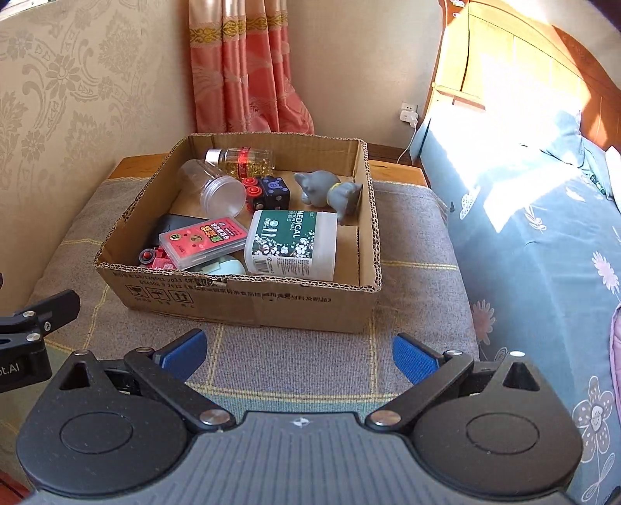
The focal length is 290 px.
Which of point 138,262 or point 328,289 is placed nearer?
point 328,289

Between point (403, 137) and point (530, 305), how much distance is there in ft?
3.94

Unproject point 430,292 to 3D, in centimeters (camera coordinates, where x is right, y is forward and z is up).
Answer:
(14.7, 30.3, -2.9)

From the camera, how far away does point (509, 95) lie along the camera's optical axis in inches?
34.43

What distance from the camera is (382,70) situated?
1109 mm

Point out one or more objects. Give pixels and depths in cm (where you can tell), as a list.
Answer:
- pink refill case (204, 237): 27.8 cm
- clear jar (217, 188)
- cardboard box (248, 303): 23.4 cm
- green-label swab tub (291, 245): 25.9 cm
- grey elephant toy (330, 190): 32.1 cm
- blue flowered cover (543, 253): 49.8 cm

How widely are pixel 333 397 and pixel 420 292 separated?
152mm

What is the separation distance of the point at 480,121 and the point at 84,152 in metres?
1.31

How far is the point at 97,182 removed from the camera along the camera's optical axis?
42.0 centimetres

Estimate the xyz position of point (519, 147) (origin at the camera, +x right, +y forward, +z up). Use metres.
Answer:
(0.888, 0.842, 0.479)

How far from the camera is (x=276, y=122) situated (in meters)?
1.04

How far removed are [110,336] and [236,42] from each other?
788 millimetres

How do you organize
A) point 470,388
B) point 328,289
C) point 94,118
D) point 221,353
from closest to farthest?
point 470,388
point 328,289
point 221,353
point 94,118

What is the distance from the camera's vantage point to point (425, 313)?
28.6cm

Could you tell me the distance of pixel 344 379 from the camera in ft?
0.80

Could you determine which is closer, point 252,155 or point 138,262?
point 138,262

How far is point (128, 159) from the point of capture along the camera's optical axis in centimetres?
46.2

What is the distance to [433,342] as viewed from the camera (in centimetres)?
26.6
